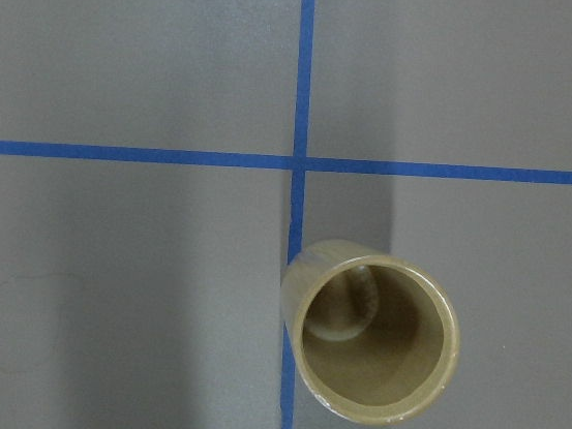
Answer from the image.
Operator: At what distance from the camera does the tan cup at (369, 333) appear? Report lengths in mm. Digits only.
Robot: 344
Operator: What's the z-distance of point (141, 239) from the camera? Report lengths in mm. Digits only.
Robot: 350
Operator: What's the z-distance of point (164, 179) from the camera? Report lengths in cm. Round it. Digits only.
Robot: 35
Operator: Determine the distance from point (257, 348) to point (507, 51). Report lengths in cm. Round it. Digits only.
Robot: 30
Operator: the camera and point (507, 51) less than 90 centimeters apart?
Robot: yes
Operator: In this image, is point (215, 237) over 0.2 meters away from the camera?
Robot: yes
